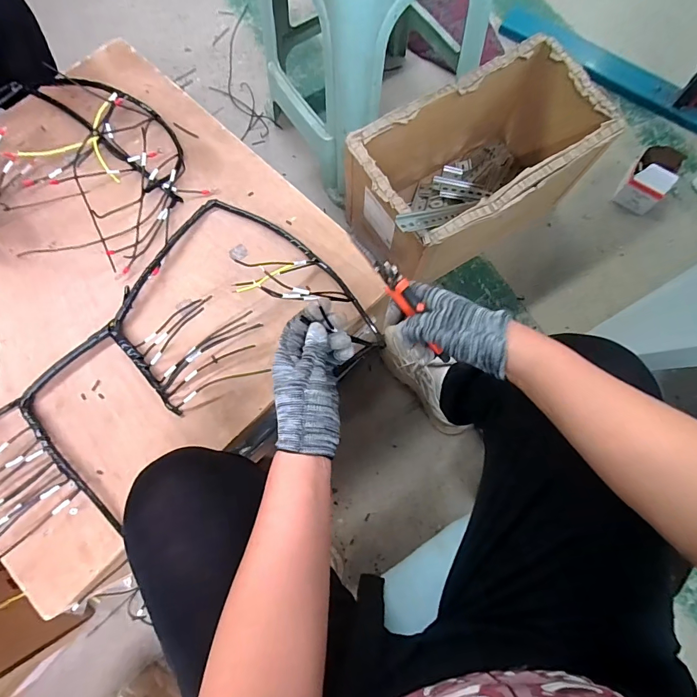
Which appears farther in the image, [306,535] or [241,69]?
[241,69]

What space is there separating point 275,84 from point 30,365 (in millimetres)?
731

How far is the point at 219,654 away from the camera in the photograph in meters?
0.30

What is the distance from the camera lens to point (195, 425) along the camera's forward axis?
1.695ft

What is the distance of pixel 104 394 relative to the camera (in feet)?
1.73

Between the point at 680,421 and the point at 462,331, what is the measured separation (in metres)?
0.17

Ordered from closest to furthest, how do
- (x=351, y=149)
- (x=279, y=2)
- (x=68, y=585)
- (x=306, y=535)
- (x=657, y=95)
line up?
(x=306, y=535) → (x=68, y=585) → (x=351, y=149) → (x=279, y=2) → (x=657, y=95)

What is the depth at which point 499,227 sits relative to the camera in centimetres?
90.3

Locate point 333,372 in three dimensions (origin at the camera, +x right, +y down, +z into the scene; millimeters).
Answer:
(-17, 26, 437)

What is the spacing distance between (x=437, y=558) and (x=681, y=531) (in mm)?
312

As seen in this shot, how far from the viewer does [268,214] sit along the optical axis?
1.963ft

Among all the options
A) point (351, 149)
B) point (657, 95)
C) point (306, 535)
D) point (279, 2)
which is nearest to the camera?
point (306, 535)

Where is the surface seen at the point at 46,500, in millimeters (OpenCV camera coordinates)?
(-362, 182, 479)

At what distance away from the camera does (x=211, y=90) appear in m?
1.02

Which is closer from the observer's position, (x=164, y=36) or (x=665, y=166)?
(x=665, y=166)

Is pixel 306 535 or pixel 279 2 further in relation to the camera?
pixel 279 2

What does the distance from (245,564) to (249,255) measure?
407 millimetres

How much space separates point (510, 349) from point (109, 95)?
2.310 ft

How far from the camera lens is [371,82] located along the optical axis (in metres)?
0.69

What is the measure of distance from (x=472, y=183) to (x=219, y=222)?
2.022ft

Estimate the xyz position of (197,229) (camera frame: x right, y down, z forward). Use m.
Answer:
(-0.222, -0.175, 0.589)

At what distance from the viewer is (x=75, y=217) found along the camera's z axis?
60.1 centimetres

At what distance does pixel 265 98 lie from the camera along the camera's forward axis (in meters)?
1.01
